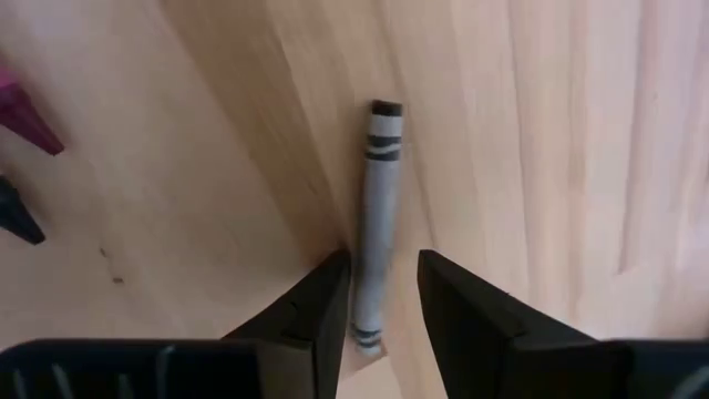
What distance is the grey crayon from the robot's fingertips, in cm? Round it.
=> 2cm
